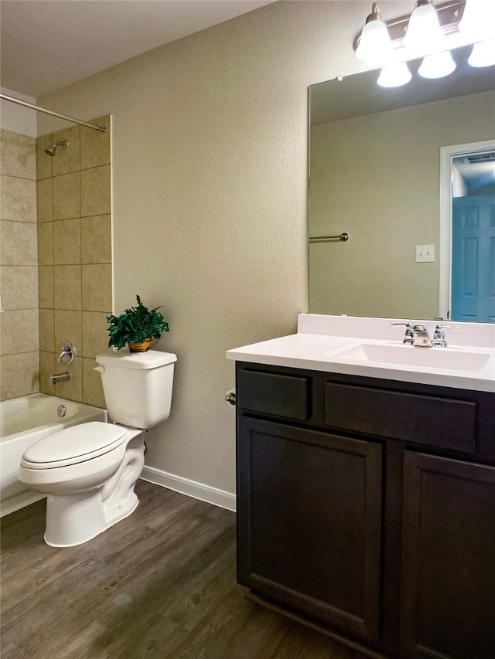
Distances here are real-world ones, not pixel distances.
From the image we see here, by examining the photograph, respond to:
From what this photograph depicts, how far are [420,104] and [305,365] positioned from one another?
108 centimetres

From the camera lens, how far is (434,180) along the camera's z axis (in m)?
1.58

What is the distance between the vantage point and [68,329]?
2.77m

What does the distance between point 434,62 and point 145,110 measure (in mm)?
1432

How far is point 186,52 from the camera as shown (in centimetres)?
212

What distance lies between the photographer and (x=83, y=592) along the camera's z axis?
1.57 m

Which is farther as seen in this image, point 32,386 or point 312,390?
point 32,386

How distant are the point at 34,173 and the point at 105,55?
97cm

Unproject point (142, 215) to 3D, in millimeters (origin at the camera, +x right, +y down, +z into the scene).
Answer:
(-563, -611, 2350)

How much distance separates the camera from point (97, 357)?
2.20 metres

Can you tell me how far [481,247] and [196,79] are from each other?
1512 millimetres

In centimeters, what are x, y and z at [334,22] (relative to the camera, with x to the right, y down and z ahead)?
(34, -119, 170)

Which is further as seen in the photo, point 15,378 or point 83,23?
point 15,378

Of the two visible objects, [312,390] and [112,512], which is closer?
[312,390]

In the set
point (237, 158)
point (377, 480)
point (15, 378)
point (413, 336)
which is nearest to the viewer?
point (377, 480)

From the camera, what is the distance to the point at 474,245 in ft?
4.96

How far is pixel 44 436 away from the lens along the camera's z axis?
229 centimetres

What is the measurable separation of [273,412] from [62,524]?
1145 millimetres

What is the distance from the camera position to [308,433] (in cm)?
129

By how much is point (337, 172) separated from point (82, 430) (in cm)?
159

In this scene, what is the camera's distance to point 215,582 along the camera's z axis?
1.62 metres

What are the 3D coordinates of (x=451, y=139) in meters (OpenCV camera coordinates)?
(0.72, -0.67, 1.55)

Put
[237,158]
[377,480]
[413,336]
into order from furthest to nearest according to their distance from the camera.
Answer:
[237,158] > [413,336] > [377,480]
